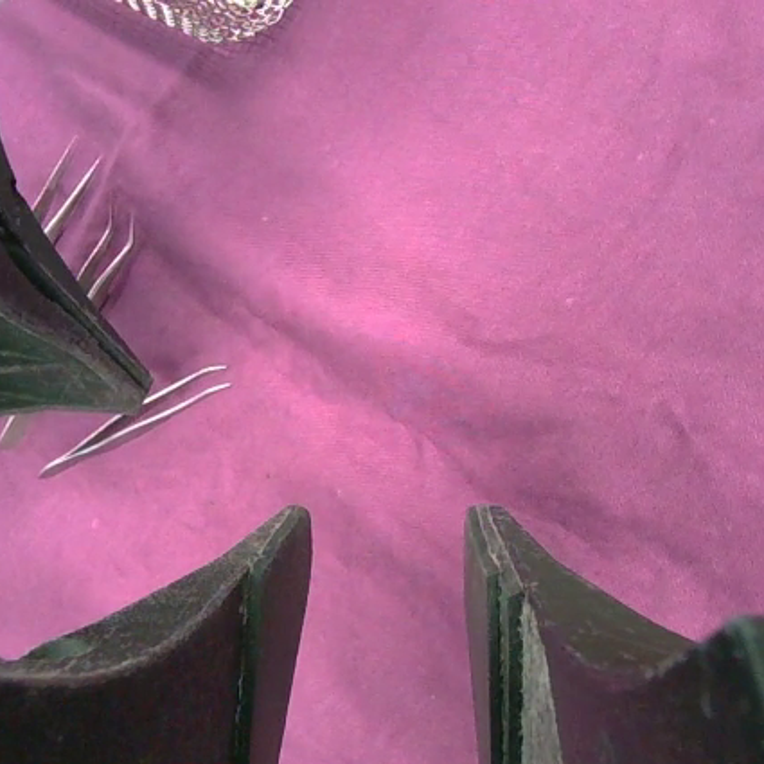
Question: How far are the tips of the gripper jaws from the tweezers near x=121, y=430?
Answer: Around 17.9cm, I'd say.

